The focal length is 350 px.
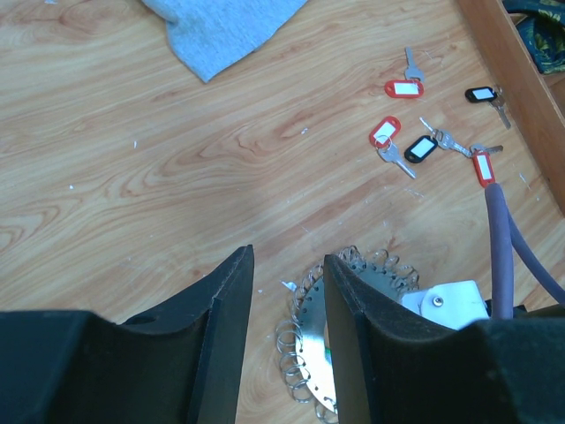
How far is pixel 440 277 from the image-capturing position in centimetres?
36.2

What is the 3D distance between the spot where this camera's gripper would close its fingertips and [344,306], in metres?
0.063

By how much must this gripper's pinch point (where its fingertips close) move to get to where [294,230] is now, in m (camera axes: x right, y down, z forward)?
(0.007, -0.004, 0.183)

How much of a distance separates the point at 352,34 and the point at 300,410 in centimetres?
40.7

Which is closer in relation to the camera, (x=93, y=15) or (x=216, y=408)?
(x=216, y=408)

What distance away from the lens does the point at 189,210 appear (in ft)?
1.018

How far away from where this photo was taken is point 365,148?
1.234 feet

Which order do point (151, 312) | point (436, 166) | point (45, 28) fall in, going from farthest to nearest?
point (436, 166)
point (45, 28)
point (151, 312)

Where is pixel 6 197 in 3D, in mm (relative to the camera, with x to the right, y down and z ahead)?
(-227, -14, 274)

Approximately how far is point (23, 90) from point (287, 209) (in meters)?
0.255

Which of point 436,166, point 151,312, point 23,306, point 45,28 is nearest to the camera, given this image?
point 151,312

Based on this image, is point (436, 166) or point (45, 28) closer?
point (45, 28)

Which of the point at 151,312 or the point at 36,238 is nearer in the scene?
the point at 151,312

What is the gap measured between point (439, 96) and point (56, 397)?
18.66 inches

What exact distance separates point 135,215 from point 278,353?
17.3 centimetres

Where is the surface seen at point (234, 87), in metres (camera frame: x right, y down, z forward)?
(-0.055, -0.130, 0.352)

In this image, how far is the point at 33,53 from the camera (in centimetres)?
30.7

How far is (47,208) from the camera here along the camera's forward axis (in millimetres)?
280

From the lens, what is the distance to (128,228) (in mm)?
293

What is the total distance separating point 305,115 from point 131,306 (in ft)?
0.812

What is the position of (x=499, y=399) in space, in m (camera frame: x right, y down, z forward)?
(0.019, 0.016, 0.030)

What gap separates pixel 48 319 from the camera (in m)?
0.034

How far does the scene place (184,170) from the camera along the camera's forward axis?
0.318 metres

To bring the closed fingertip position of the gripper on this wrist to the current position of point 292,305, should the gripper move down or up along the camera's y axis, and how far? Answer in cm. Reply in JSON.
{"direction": "down", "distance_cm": 6.3}

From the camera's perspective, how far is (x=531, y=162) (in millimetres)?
439

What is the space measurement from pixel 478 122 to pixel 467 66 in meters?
0.082

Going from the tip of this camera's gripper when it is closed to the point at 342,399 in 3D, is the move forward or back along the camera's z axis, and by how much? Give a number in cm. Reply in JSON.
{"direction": "back", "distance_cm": 6.1}
